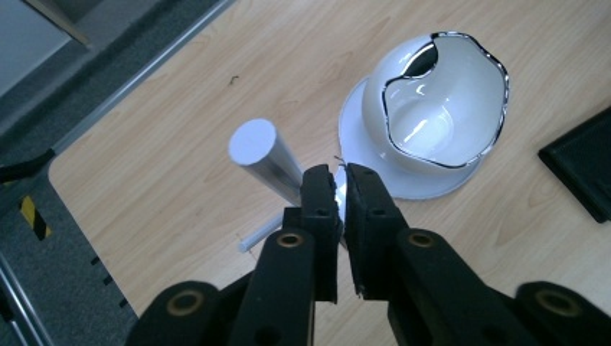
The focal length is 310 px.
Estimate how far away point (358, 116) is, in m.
0.370
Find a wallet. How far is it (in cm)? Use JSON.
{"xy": [575, 154], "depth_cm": 32.5}
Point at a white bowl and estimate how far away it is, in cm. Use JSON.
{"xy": [435, 95], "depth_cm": 35.4}
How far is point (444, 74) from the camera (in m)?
0.338
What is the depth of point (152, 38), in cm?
117.8
